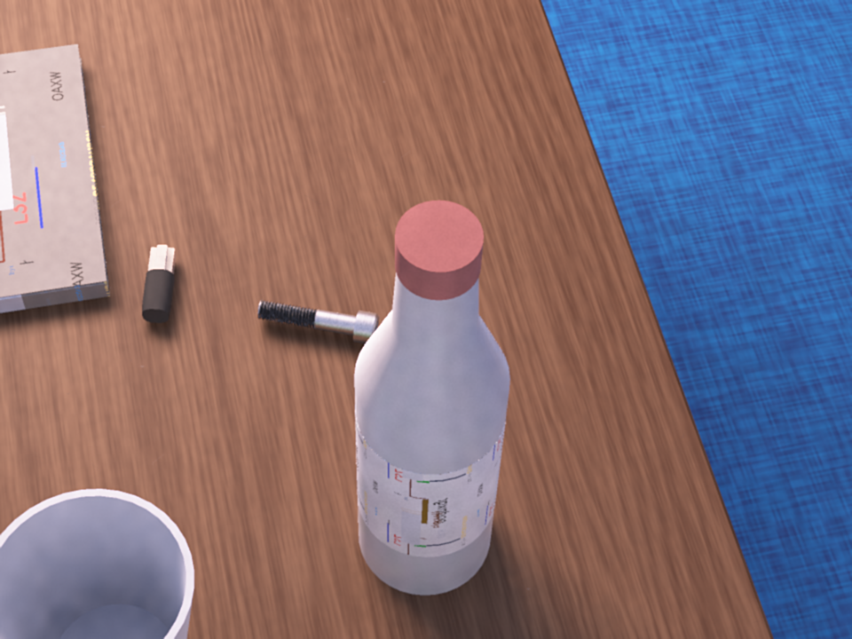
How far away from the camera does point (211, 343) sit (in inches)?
31.89

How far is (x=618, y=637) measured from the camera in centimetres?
73.2

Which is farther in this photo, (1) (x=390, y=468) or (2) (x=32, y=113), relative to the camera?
(2) (x=32, y=113)

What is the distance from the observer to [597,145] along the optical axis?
1975 mm

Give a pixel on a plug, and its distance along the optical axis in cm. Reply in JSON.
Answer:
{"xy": [159, 285], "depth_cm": 81.2}

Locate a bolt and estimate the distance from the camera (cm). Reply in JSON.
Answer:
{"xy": [321, 319], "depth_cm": 80.5}

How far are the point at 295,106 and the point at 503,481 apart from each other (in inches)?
9.78

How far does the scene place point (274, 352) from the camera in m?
0.808

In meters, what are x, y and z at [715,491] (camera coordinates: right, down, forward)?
(0.134, 0.080, 0.772)

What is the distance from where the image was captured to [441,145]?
0.881 metres

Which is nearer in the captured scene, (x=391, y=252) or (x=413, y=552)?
(x=413, y=552)

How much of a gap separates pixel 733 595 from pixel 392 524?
0.543 feet

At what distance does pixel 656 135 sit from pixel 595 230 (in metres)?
1.162

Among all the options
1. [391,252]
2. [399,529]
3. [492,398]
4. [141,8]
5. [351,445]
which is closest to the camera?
[492,398]

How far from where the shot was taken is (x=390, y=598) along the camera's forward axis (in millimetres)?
740

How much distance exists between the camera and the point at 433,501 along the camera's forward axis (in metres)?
0.664

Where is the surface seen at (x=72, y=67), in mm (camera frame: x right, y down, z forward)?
(-189, -135, 889)

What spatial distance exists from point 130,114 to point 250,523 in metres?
0.252

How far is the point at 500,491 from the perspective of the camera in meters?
0.770
